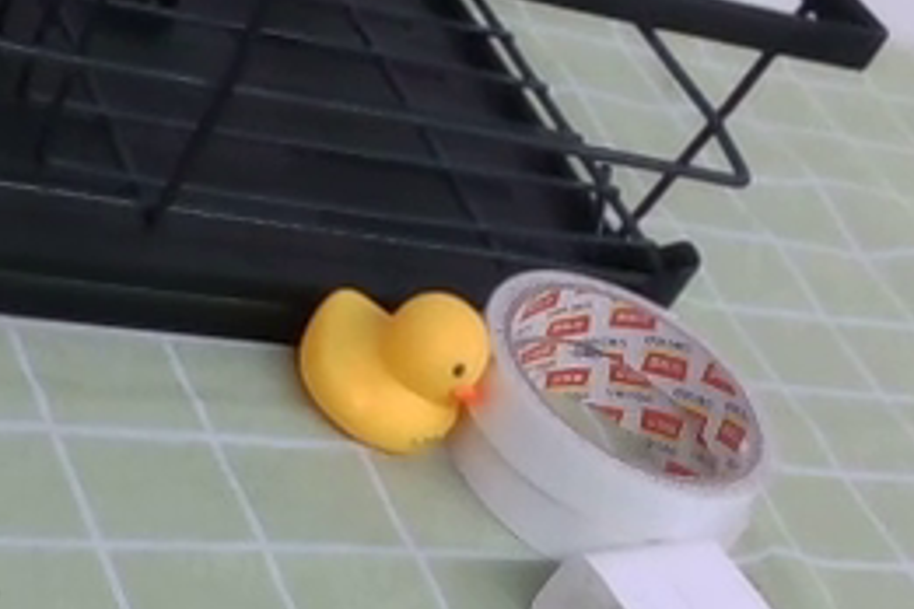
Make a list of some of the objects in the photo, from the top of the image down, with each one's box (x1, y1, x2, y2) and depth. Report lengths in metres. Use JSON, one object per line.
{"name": "white tape roll", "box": [448, 270, 770, 556], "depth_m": 0.640}
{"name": "yellow rubber duck", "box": [298, 290, 490, 455], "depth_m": 0.586}

